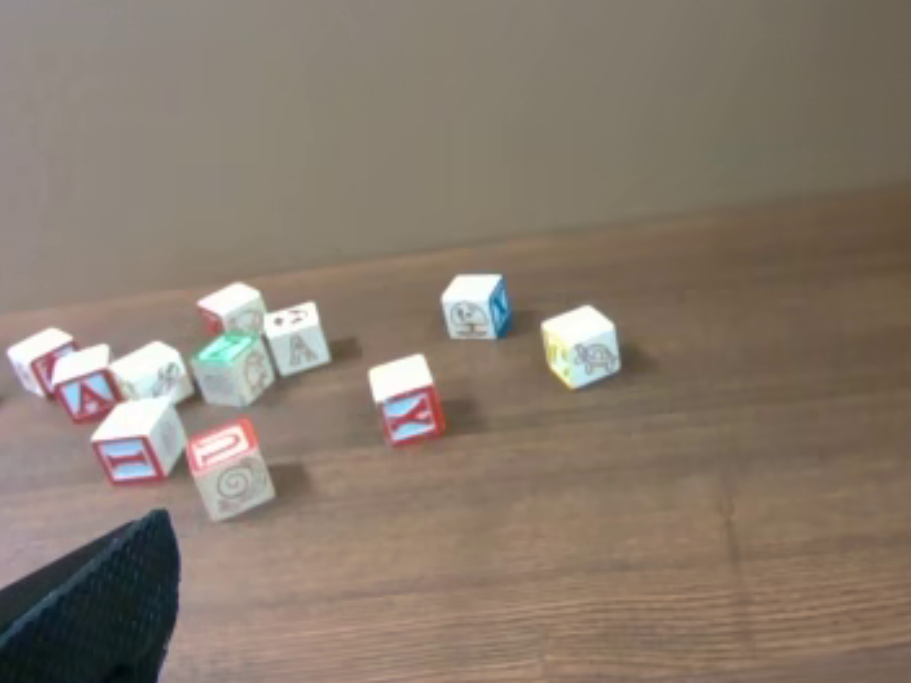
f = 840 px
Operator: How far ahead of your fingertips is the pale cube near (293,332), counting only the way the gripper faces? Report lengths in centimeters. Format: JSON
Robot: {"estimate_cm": 36.0}
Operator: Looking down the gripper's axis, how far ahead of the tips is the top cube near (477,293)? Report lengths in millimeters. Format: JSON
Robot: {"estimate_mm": 379}
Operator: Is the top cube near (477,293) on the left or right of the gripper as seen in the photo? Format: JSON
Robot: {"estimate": "left"}
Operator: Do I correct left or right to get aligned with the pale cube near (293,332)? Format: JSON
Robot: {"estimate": "left"}
